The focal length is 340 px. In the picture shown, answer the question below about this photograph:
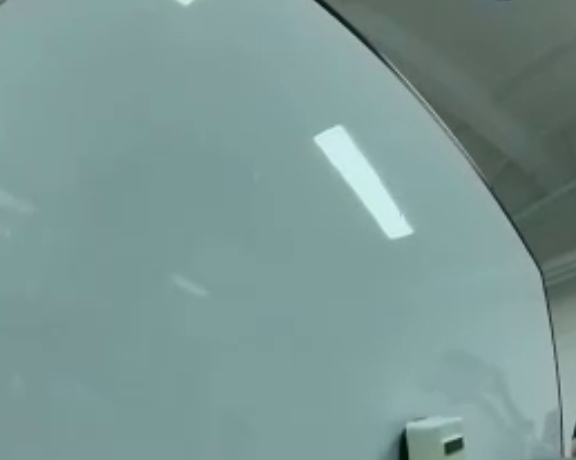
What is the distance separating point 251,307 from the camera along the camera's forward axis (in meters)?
0.20

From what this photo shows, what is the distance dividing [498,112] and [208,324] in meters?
2.88

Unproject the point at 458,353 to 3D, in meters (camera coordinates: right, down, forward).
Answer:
(0.199, 0.131, 0.348)

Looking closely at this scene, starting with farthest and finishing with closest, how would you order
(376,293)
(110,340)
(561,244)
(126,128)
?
(561,244), (376,293), (126,128), (110,340)

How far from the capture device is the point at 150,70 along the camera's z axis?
0.24m

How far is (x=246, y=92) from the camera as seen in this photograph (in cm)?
29.6

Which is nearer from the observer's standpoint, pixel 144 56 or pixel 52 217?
pixel 52 217

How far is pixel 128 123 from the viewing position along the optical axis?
0.674ft

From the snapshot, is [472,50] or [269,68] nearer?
[269,68]

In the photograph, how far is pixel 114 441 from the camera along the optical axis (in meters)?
0.12

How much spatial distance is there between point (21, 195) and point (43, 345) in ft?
0.25

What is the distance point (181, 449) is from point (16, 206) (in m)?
0.15

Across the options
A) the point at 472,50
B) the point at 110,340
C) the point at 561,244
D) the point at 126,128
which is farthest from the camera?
the point at 561,244

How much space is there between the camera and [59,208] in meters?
0.16

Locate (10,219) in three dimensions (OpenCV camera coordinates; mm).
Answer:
(-132, -13, 137)

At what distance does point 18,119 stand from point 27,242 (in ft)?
0.25

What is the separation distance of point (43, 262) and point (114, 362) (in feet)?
0.20

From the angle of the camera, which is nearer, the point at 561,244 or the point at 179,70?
the point at 179,70

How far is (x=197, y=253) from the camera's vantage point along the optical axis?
0.20 m

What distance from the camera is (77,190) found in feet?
0.55

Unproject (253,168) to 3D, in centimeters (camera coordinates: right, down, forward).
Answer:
(-2.5, -4.6, 25.8)

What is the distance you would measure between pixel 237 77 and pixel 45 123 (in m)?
0.17

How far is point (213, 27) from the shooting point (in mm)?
313
